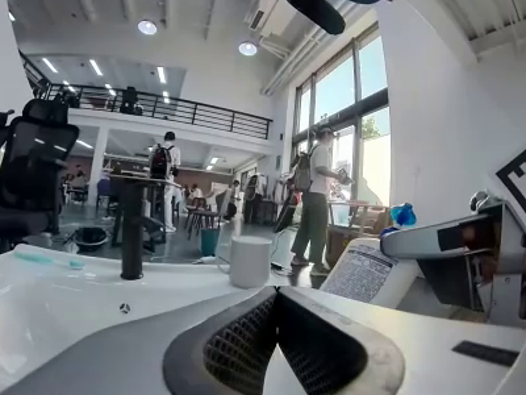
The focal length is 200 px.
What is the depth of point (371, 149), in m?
3.548
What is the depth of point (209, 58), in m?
6.156
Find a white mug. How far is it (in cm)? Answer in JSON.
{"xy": [250, 253], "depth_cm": 38.4}
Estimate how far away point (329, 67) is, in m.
4.886
